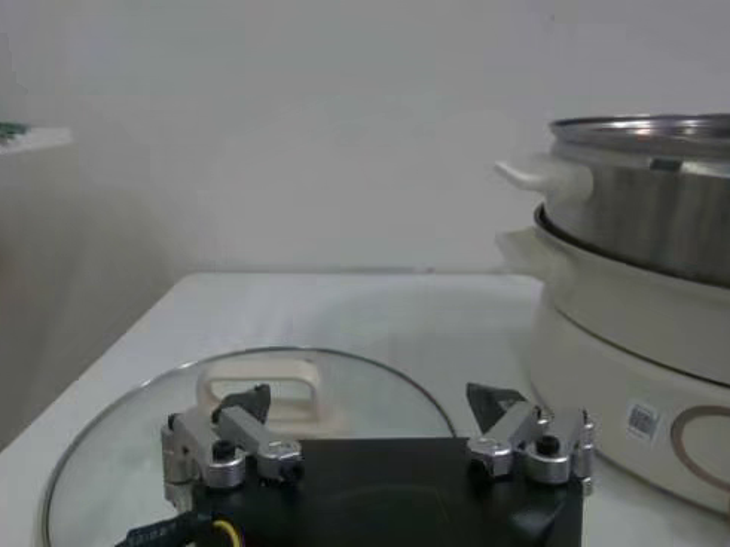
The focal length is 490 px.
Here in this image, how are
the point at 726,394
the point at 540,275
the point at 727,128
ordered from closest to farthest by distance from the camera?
1. the point at 726,394
2. the point at 540,275
3. the point at 727,128

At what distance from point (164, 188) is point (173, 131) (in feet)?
0.257

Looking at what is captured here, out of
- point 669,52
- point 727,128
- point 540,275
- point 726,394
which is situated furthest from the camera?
point 669,52

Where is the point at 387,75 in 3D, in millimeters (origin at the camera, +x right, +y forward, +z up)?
(27, 609, 246)

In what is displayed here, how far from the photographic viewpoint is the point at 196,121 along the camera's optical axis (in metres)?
0.631

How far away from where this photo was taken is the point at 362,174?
0.652 meters

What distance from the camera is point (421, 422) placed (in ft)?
1.240

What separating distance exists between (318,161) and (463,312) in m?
0.272

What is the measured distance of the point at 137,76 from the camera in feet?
2.007

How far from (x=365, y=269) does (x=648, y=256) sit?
0.449 m

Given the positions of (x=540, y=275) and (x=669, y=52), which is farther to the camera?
(x=669, y=52)

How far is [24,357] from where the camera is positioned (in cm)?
76.2

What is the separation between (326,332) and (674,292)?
13.20 inches

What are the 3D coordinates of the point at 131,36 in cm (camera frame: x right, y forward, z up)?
(-29.1, 59.6, 29.5)

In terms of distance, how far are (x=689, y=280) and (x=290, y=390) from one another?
25.2cm

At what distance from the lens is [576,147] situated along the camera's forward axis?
0.321 m

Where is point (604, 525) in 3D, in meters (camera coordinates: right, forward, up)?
(0.144, 0.295, -0.151)

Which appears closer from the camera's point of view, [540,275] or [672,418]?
[672,418]

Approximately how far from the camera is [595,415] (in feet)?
1.082

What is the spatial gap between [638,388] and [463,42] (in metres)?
0.459

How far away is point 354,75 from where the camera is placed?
1.998 ft

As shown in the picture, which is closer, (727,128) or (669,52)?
(727,128)

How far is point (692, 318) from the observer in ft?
0.881
